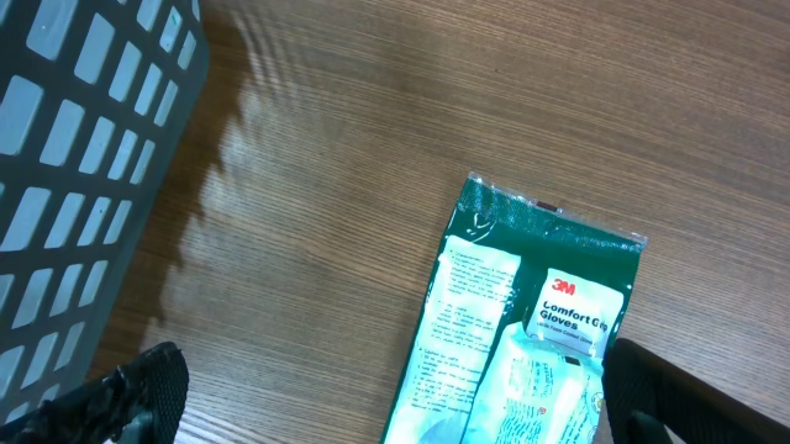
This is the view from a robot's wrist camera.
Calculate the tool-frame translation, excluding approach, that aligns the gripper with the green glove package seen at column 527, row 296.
The in-plane displacement from the gripper axis to the green glove package seen at column 527, row 296 amounts to 8.9 cm to the right and 9.2 cm down.

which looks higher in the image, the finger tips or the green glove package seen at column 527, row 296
The green glove package seen at column 527, row 296 is higher in the image.

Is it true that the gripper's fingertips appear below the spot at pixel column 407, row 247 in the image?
Yes.

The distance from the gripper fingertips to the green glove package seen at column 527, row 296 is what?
Around 19.8 cm to the green glove package seen at column 527, row 296.

